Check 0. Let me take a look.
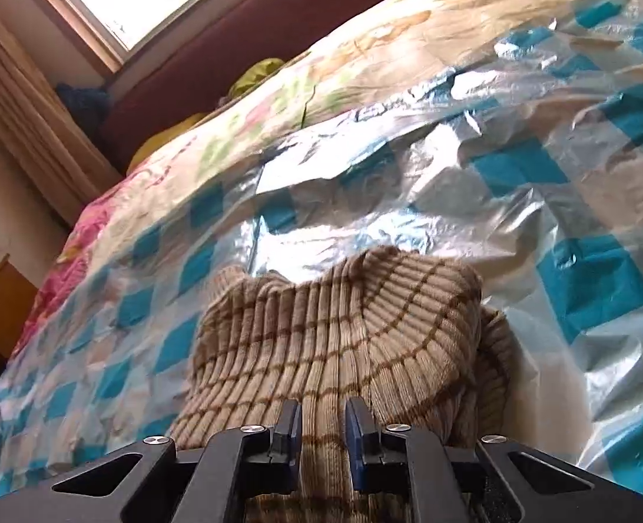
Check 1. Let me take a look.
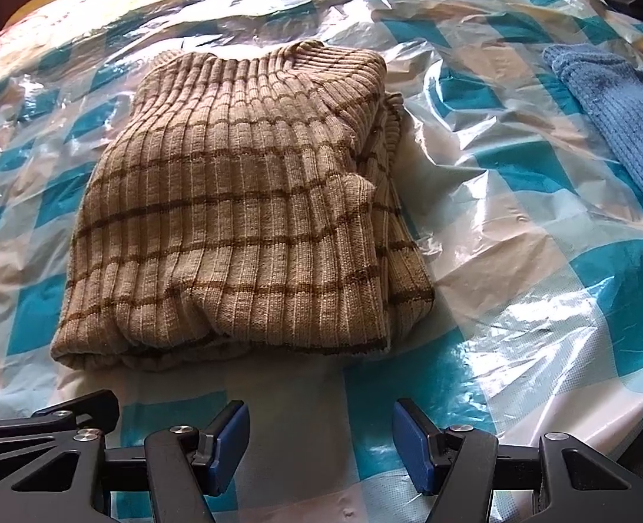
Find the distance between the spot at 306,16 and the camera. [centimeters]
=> about 42.0 cm
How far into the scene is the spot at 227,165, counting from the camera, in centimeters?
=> about 21.2 cm
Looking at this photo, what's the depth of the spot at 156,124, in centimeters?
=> about 24.0 cm
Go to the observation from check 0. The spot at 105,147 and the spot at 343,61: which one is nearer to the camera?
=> the spot at 343,61
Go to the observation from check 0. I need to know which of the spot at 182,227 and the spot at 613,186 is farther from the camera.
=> the spot at 182,227
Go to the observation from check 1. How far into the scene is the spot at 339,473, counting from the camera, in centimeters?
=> about 15.8 cm
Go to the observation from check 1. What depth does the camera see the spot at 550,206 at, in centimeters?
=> about 19.7 cm
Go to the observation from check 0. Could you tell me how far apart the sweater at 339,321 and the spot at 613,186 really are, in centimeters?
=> about 18.4 cm
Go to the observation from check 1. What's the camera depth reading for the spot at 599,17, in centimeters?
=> about 36.5 cm
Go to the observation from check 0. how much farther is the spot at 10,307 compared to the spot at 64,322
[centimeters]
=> about 69.8 cm
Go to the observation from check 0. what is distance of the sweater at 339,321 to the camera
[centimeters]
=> about 22.3 cm
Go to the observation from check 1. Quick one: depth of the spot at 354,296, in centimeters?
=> about 16.9 cm
